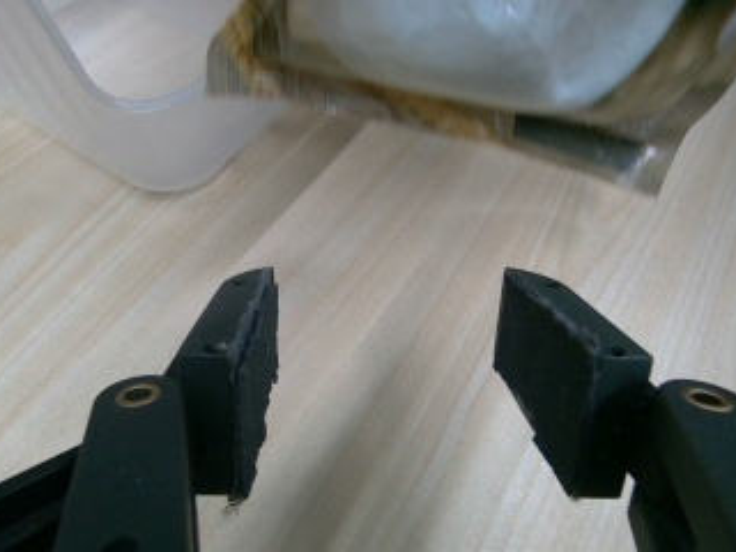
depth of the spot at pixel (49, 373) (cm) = 15
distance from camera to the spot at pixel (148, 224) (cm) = 18
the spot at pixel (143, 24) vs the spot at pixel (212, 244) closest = spot at pixel (212, 244)
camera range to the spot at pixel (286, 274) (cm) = 17
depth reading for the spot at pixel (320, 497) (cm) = 14
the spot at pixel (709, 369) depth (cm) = 18
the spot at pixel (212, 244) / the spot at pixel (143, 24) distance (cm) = 13
